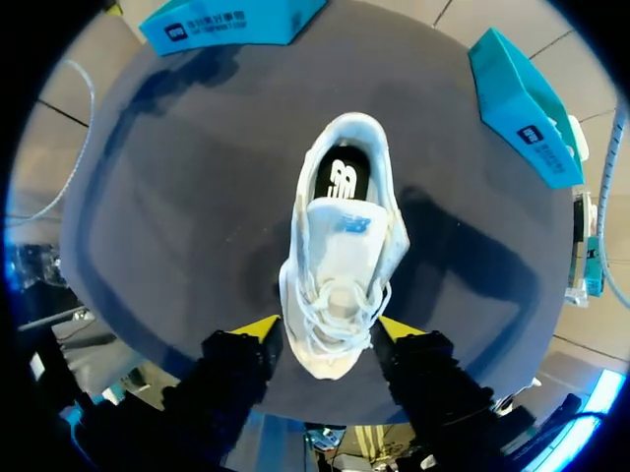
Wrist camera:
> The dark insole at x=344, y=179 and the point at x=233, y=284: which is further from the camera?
The point at x=233, y=284
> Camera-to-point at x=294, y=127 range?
~254 millimetres
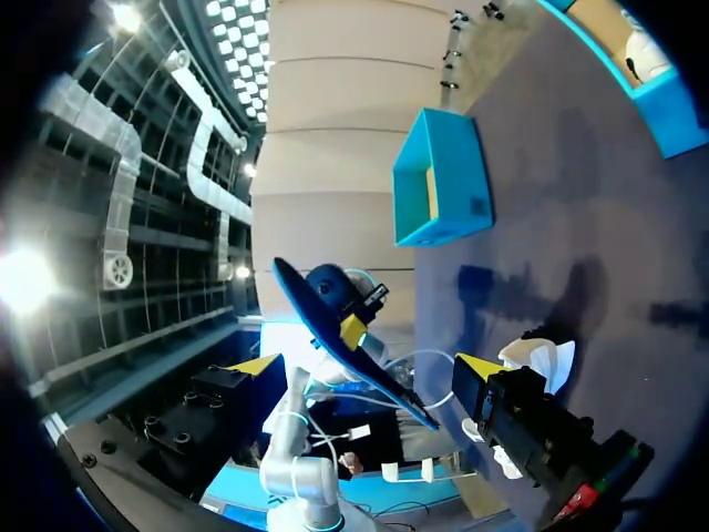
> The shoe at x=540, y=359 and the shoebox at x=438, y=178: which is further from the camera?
The shoebox
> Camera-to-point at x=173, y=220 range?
~3196 millimetres
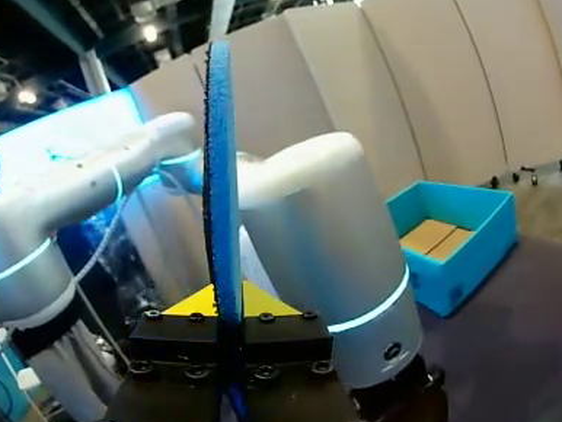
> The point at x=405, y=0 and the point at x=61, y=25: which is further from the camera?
The point at x=61, y=25
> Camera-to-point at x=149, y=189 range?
~1924 millimetres
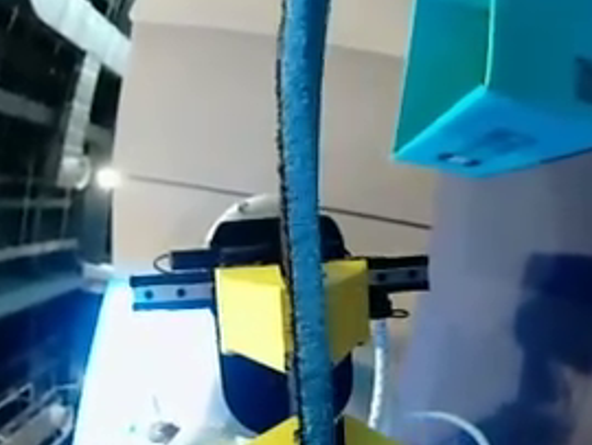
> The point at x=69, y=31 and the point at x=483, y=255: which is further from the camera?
The point at x=69, y=31
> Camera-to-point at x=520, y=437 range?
~401 millimetres
